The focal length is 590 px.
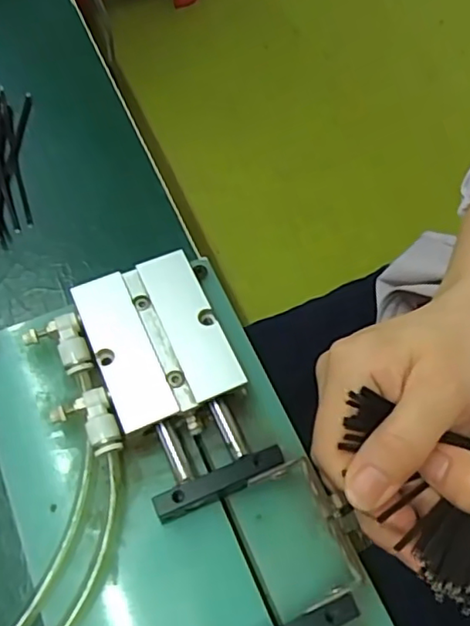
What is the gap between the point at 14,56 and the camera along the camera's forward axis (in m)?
0.365

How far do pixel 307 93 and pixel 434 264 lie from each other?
99.0 cm

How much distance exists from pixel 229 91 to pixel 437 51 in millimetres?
551

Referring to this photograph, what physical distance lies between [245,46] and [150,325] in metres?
1.301

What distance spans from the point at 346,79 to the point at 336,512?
1344mm

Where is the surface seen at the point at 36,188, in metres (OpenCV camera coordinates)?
(-0.110, -0.069, 0.327)

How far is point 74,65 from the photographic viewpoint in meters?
0.375

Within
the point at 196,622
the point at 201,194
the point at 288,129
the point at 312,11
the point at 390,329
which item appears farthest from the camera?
the point at 312,11

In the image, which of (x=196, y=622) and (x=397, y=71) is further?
(x=397, y=71)

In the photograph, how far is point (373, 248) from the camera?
4.118 feet

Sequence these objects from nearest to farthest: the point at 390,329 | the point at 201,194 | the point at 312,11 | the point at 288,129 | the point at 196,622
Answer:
the point at 196,622, the point at 390,329, the point at 201,194, the point at 288,129, the point at 312,11

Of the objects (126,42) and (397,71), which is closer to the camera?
(126,42)

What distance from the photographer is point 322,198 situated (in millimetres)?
1287

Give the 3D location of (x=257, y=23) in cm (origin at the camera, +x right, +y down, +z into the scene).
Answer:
(5.5, -70.6, 143.5)

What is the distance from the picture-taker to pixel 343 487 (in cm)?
23.2

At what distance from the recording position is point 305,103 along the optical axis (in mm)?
1346

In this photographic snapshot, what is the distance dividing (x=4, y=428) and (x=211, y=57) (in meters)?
1.269

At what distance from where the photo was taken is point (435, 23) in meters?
1.489

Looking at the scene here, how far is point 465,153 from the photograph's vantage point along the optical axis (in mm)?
1342

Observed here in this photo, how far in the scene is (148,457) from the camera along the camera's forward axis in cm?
25.1

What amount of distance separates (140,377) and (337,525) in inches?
3.86

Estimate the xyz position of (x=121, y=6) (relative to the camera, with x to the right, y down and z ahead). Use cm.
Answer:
(-26.1, -70.5, 135.6)
